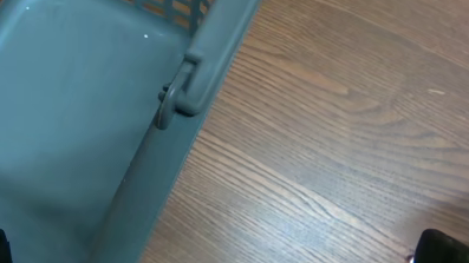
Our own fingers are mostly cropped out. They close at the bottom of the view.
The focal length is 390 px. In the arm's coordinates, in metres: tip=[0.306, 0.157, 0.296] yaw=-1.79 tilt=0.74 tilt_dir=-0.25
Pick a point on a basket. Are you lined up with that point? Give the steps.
Basket: pixel (38, 20)
Going straight down, the gripper lands at: (198, 232)
Error right in the picture ≈ -0.178 m
Error up in the picture ≈ 0.221 m
Picture right, in the arm's axes = (cos(yaw), sin(yaw)) = (cos(-1.79), sin(-1.79)) = (-0.217, -0.976)
Picture up, in the arm's axes = (-sin(yaw), cos(yaw)) = (0.976, -0.217)
Move = error right · picture right + error up · picture up = -0.178 · (-0.217, -0.976) + 0.221 · (0.976, -0.217) = (0.254, 0.126) m
Target = tip + move = (0.306, 0.157) + (0.254, 0.126) = (0.560, 0.283) m
Distance to move = √(0.254² + 0.126²) = 0.284 m
Lined up (within 0.02 m)? 0.284 ≥ 0.02, so no
